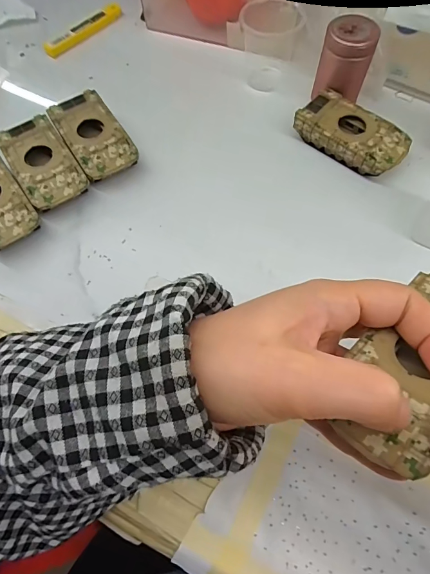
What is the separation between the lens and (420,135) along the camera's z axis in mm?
354

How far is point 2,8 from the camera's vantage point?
0.428 m

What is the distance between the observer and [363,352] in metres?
0.164

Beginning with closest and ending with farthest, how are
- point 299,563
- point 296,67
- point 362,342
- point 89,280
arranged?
point 362,342, point 299,563, point 89,280, point 296,67

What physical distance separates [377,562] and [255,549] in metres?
0.071

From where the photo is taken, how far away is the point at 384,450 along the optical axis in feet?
0.456

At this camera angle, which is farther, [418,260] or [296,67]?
[296,67]

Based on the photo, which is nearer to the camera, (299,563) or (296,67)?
(299,563)

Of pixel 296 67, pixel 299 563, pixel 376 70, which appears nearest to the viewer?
pixel 299 563

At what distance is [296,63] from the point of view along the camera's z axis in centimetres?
39.2

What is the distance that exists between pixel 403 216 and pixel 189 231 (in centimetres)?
18.0

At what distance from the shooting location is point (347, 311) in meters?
0.155

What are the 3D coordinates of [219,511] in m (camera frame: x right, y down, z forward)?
(0.002, 0.138, 0.217)

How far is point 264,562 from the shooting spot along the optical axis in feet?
0.680

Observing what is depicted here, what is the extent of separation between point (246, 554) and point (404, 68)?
437 mm

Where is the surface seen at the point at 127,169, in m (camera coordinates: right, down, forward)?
(-0.078, -0.104, 0.326)

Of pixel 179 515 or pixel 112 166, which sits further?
pixel 112 166

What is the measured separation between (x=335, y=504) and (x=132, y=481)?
14.8 centimetres

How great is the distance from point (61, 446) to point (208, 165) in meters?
0.262

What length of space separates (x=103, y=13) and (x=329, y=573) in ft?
1.852

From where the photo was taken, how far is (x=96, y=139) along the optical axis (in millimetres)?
323

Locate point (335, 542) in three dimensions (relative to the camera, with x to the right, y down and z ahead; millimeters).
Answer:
(72, 153, 212)

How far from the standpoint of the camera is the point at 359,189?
32.4cm
